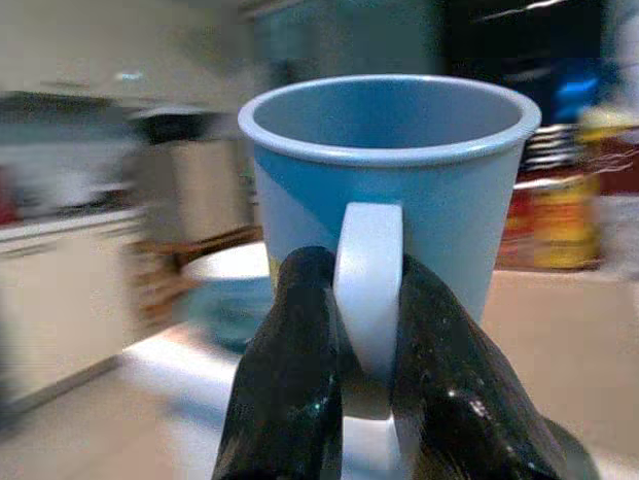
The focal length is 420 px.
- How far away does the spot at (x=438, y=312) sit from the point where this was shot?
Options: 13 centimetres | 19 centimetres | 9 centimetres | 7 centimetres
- 7 centimetres
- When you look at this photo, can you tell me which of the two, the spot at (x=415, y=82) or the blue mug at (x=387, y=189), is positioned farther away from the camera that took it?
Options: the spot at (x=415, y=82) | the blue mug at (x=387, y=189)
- the spot at (x=415, y=82)
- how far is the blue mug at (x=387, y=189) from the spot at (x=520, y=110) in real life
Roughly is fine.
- 5 centimetres.
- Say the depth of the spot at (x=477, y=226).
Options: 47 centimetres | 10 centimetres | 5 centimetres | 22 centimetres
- 10 centimetres
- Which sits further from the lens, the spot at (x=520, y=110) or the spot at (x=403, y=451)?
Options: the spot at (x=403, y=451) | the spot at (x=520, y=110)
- the spot at (x=520, y=110)
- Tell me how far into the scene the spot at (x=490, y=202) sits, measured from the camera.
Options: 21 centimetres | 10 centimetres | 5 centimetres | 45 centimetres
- 10 centimetres
